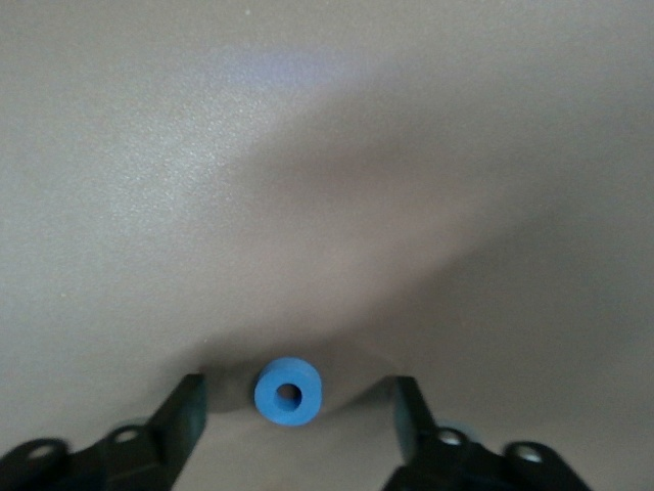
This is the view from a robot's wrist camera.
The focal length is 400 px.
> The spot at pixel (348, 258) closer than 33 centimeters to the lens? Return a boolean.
True
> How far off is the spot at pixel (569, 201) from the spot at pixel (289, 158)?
9.9 centimeters.
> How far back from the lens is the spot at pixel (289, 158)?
13.6 centimeters.
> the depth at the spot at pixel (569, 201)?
13.7 centimeters.
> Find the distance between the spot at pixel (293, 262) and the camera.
14.3 centimeters.
